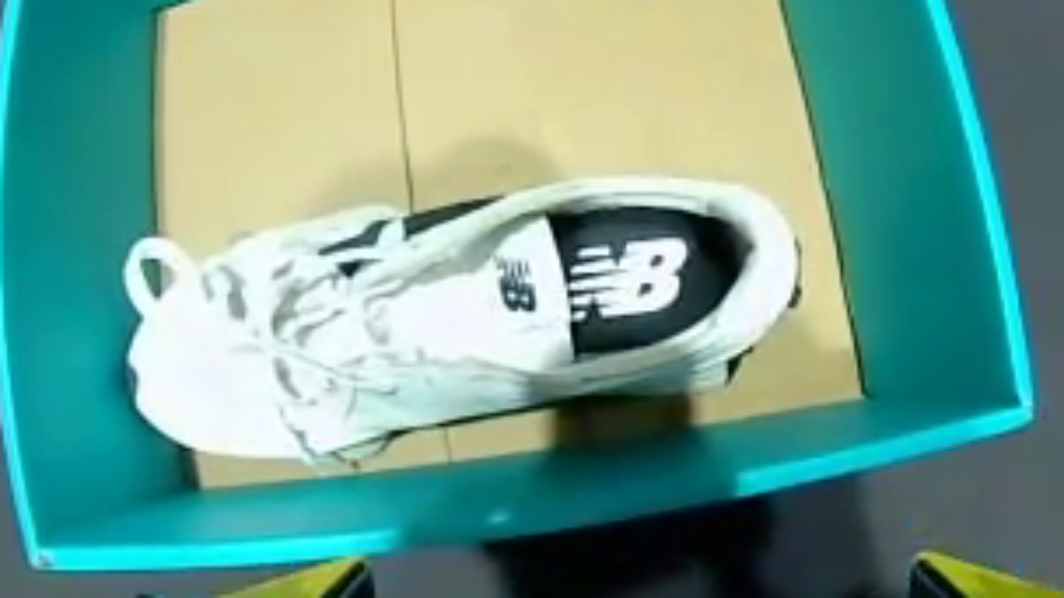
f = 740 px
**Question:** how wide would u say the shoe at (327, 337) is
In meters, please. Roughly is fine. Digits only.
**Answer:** 0.07

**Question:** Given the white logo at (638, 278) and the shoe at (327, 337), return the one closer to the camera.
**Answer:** shoe

